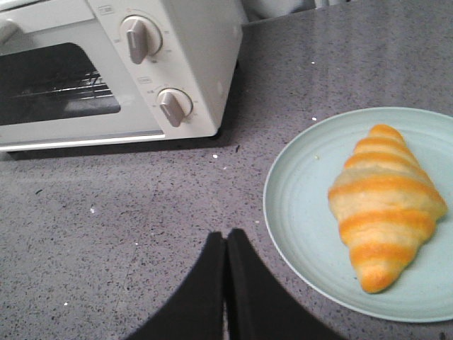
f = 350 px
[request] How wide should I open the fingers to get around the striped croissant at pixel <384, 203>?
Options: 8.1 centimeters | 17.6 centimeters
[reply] 8.1 centimeters
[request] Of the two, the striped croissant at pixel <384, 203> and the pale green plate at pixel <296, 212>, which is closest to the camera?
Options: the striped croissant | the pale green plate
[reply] the striped croissant
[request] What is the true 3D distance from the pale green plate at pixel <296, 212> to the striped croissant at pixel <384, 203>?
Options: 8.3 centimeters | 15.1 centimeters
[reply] 8.3 centimeters
